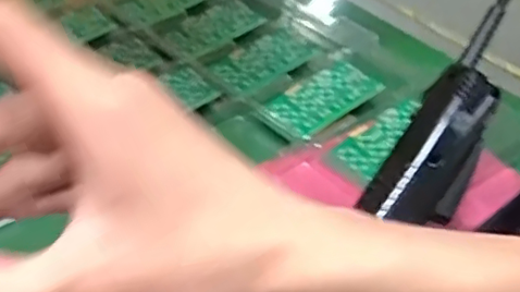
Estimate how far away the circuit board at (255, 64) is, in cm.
55.0
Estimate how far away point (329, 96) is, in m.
0.506
